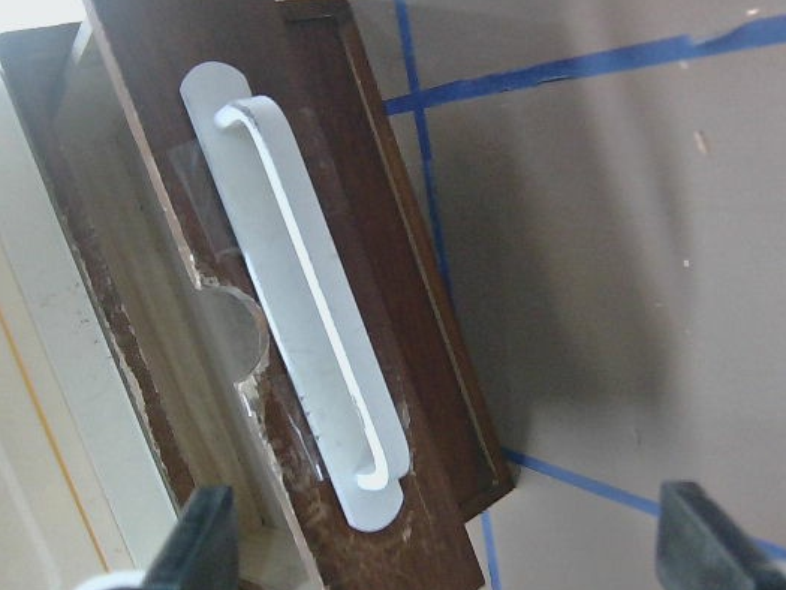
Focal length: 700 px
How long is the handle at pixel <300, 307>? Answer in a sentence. Based on the photo, the length of the handle at pixel <300, 307> is estimated at 8.1 in.
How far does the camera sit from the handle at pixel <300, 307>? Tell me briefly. The handle at pixel <300, 307> sits 11.4 in from the camera.
